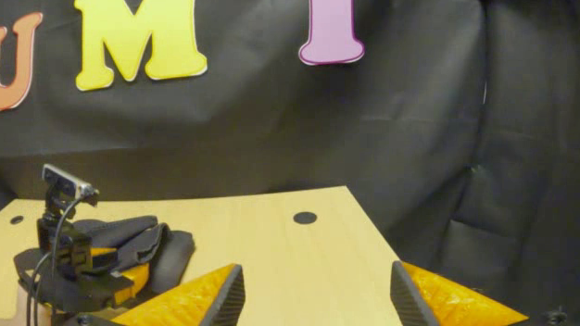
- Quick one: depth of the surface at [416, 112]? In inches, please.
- approx. 28.7 inches
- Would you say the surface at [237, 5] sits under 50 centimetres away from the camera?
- no
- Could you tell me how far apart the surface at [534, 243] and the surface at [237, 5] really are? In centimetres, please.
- approx. 107.3 centimetres
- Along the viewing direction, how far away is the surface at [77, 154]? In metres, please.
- approx. 0.731 metres
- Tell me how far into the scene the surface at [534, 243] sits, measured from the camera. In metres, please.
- approx. 0.605 metres
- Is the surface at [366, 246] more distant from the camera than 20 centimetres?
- yes
